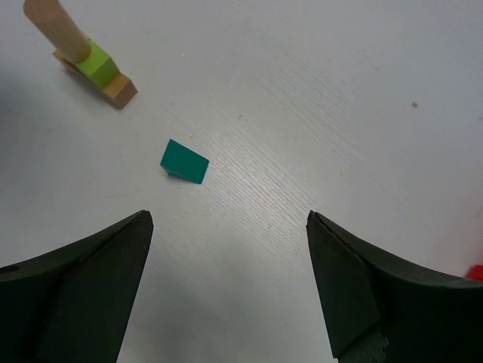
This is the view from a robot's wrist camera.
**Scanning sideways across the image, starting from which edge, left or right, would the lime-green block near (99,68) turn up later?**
Right.

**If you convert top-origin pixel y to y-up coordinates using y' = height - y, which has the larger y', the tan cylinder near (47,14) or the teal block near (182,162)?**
The tan cylinder.

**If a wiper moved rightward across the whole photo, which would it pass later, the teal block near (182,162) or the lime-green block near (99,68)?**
The teal block.

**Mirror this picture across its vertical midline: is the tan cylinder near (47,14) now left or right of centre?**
Right.

